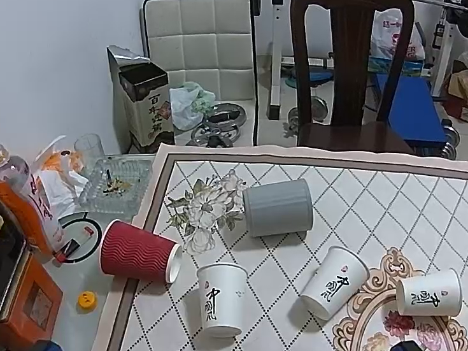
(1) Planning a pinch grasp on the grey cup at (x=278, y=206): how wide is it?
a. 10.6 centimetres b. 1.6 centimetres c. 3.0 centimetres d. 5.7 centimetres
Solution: a
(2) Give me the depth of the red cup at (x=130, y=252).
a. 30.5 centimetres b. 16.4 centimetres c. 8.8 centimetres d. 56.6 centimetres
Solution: d
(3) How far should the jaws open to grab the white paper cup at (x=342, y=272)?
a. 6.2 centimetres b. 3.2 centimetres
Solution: a
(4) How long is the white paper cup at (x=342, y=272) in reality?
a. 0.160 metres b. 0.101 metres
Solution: b
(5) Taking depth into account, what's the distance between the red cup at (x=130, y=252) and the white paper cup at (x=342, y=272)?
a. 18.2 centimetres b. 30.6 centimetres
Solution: b
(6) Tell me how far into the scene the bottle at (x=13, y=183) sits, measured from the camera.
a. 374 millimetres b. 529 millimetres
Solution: b
